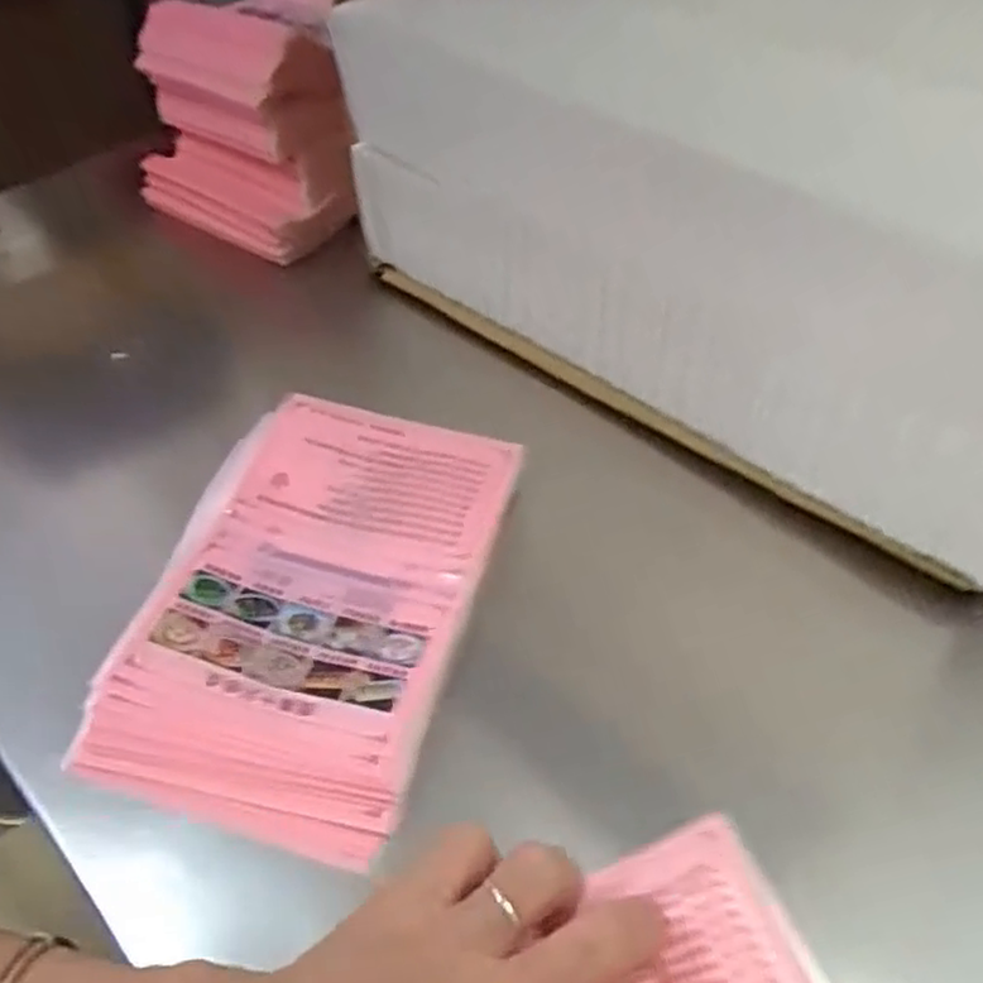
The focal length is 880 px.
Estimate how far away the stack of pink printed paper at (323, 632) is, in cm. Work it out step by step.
Edges: (371, 411), (224, 827)
Physical span ≈ 18.5 cm
Apparent span = √((371 - 224)² + (827 - 411)²) = 441 px
Distance = focal length × physical span / apparent span = 880 × 18.5 / 441 = 36.9 cm
